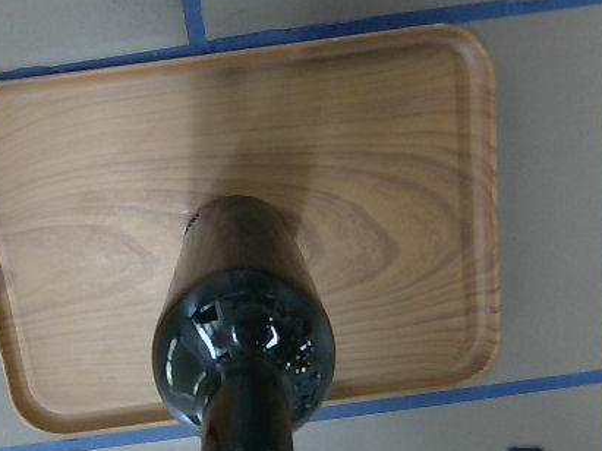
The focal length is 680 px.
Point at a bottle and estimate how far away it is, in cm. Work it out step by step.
Position in the image: (242, 341)
Endpoints: (157, 384), (328, 384)
Size in pixels = 328 - 157 = 171 px
Actual size ≈ 6.6 cm
Depth = focal length × actual size / size in pixels = 680 × 6.6 / 171 = 26.2 cm
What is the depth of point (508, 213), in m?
0.43
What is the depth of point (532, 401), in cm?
46.1
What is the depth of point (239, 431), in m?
0.21
